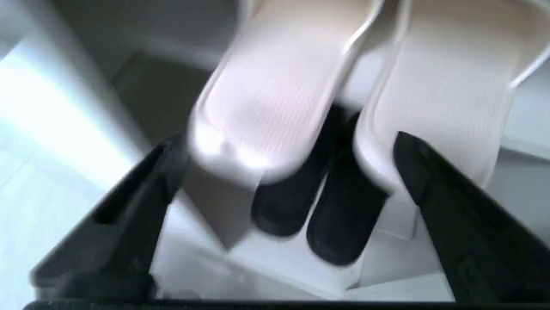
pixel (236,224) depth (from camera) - 641 mm
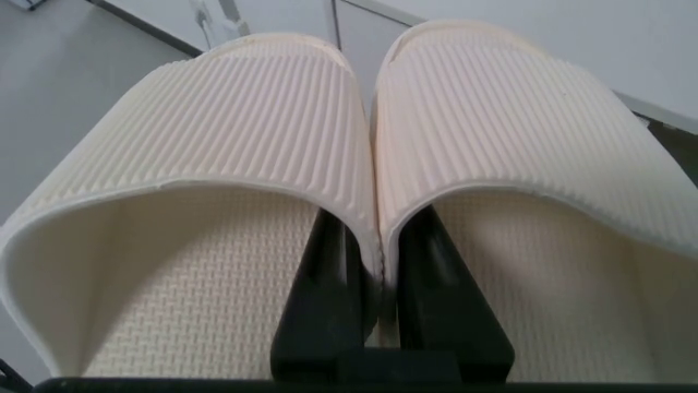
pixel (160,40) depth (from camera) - 1253 mm
